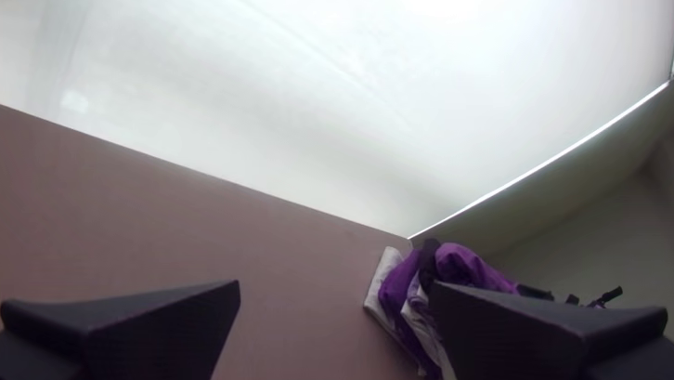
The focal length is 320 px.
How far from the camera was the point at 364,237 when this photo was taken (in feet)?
2.51

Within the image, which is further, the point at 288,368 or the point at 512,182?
the point at 512,182

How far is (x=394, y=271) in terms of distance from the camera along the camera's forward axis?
0.69 m

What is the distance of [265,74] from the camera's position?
1.684 ft

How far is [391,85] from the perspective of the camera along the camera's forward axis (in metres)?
0.61

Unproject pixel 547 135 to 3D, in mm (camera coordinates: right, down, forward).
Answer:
(664, -183, 849)

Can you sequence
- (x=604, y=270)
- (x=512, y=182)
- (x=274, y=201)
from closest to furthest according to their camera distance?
(x=274, y=201) → (x=512, y=182) → (x=604, y=270)

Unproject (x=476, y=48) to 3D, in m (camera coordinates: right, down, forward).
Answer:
(0.280, -0.287, 0.558)

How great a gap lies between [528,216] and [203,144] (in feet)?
5.07

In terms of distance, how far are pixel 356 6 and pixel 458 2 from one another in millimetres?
186

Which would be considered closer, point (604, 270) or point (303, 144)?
point (303, 144)

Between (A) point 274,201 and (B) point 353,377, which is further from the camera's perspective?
(A) point 274,201

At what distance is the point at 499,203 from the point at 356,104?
0.90 meters

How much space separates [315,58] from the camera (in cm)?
51.5

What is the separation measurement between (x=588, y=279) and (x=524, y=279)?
16.68 inches

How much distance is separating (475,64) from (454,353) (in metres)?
0.65

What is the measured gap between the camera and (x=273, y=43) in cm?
46.7

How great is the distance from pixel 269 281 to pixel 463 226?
1085 millimetres

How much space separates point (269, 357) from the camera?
40.6cm

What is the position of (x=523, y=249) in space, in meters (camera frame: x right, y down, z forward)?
(1.182, 0.361, 1.764)

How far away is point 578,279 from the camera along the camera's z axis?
1.44 meters

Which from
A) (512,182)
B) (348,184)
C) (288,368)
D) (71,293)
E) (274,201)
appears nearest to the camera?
(71,293)

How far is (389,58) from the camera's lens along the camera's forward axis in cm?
54.9
